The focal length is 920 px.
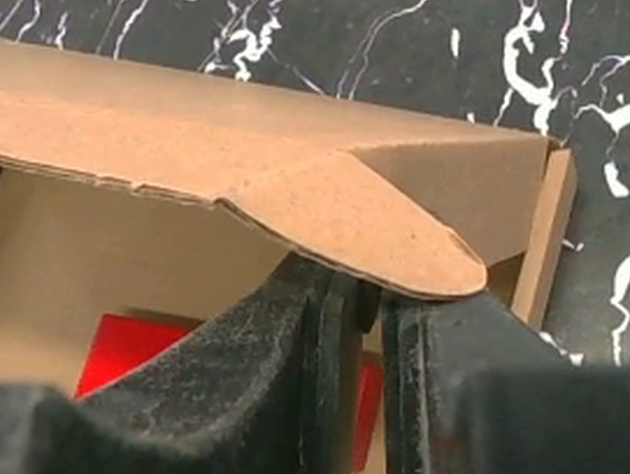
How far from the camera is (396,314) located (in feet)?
0.342

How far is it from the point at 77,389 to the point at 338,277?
0.597 feet

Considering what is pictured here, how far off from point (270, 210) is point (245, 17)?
22.9 centimetres

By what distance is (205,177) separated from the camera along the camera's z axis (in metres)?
0.102

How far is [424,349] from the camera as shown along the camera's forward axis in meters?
0.090

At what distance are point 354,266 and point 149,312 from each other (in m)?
0.191

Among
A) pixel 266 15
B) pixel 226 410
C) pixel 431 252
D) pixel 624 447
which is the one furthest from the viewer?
pixel 266 15

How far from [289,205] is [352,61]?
0.203 meters

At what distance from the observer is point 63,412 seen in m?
0.042

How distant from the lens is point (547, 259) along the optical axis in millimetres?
239

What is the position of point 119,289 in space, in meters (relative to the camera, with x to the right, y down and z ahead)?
(-0.059, 0.015, 0.291)

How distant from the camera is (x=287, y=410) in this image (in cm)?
8.2

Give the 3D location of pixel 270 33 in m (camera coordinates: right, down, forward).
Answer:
(-0.015, -0.070, 0.312)

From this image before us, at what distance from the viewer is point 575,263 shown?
0.829 ft

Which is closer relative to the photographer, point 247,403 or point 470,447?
point 470,447

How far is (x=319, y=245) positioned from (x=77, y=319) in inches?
8.21

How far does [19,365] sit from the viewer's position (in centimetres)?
30.2

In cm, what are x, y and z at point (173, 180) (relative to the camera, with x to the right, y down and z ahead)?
(-1.5, -0.6, 10.1)

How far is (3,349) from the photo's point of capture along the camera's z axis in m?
0.305

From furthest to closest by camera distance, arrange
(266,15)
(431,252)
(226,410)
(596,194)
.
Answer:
(266,15)
(596,194)
(431,252)
(226,410)

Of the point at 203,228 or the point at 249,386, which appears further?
the point at 203,228

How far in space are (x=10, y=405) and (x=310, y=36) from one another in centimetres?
27.9

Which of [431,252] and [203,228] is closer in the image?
[431,252]
